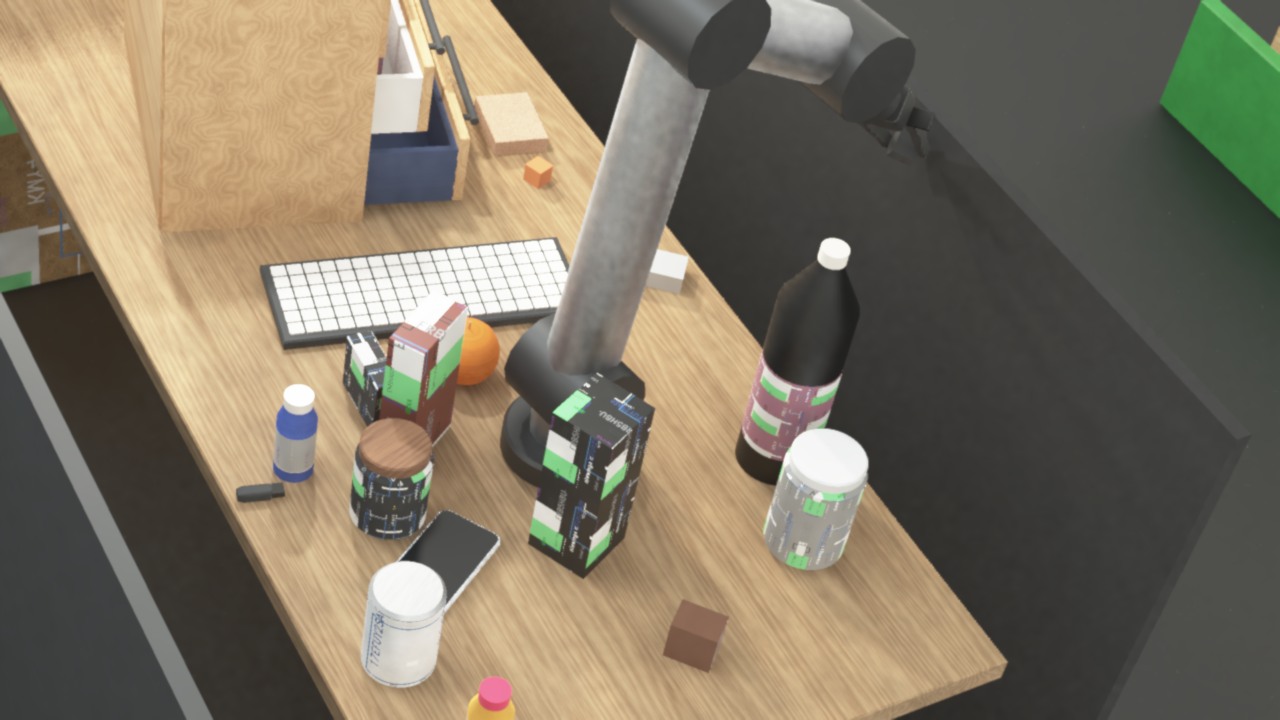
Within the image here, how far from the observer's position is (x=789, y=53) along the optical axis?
2158mm

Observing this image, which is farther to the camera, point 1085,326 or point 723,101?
point 723,101

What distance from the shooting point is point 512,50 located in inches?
116.01

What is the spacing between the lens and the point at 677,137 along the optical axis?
6.986 feet

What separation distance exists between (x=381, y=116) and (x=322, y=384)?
33.4cm

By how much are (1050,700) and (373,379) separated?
2.882 ft

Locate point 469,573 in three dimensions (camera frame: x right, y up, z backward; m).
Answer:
(-0.174, -0.218, -2.282)

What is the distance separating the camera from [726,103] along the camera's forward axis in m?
2.909

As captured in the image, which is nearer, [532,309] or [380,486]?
[380,486]

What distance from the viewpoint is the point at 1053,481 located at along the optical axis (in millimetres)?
2493

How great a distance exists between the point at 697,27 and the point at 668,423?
0.607 metres

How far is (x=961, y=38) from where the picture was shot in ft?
14.785

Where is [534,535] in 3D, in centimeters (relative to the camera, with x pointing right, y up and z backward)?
(-10.9, -18.2, -231.9)

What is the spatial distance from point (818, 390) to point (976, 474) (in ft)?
1.151

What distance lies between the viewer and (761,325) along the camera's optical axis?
2.969 metres

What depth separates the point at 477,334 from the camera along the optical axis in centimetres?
244.8

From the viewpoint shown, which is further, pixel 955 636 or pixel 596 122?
pixel 596 122
